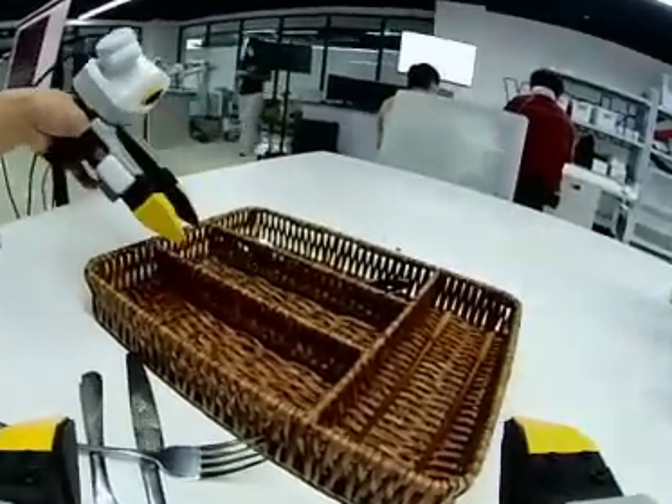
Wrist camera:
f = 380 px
Depth reading at point (172,107) in m? Leave out the unit.
Answer:
4.55
Point (211,134) vs point (575,63): how much deeper into the scene is the first in m? Leave out the unit.
Answer:
1.34
is point (116,368) behind point (499,78) depth-wise
Answer:
no
From where this photo was taken, how far away is point (345,423) in m? Leave out the unit.
Answer:
0.25
What is the depth value of point (427,8) in m? Leave out the unit.
Answer:
4.49
